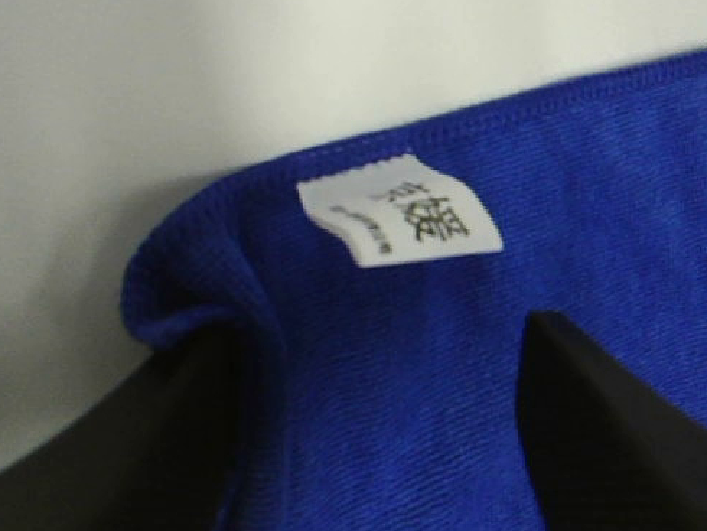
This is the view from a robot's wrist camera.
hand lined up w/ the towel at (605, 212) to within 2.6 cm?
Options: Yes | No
No

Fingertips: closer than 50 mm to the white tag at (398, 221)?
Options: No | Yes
Yes

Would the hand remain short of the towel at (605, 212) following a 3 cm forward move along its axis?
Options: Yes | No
Yes

